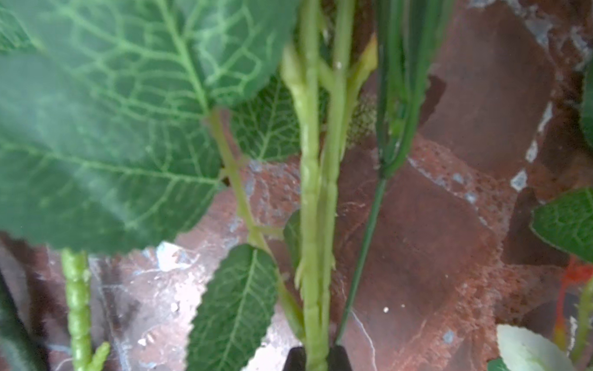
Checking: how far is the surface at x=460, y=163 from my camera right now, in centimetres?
Approximately 9.4 cm
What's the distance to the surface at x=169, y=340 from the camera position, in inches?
Approximately 4.2 in
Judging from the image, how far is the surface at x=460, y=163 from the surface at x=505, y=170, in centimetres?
Approximately 1.6 cm
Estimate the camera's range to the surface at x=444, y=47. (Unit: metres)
Approximately 0.088 m
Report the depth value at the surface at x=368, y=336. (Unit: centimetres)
Approximately 10.5 cm
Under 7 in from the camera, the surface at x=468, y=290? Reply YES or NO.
YES
